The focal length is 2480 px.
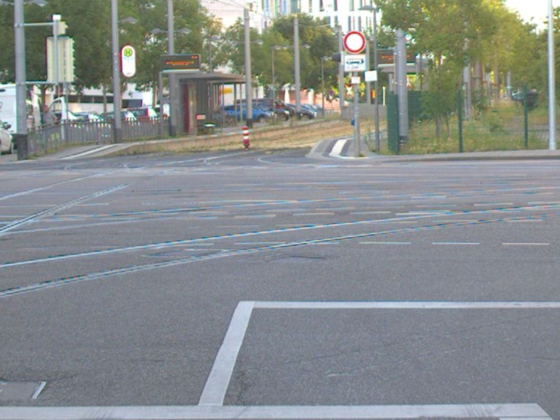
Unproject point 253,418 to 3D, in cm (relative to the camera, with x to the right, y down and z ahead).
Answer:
(-13, 102, 1224)

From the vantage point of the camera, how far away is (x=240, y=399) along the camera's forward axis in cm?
1300

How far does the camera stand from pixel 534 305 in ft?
61.1

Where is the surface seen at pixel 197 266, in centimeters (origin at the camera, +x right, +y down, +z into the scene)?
(-75, 51, 2273)

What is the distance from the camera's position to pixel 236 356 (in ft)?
49.7

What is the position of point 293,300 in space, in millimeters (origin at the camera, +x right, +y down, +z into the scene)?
(109, 688, 19174)

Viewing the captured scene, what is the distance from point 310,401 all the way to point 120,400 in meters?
0.99

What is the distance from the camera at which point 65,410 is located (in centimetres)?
1274

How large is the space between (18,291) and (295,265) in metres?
3.43

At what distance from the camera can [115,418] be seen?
12.4 m

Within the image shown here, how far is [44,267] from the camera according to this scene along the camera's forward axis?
23.2 metres

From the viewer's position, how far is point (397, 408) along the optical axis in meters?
12.7

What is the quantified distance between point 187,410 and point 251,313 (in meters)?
5.25

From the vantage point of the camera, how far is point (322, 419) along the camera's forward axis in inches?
478

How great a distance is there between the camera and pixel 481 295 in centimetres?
1938

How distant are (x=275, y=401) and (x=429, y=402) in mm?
817
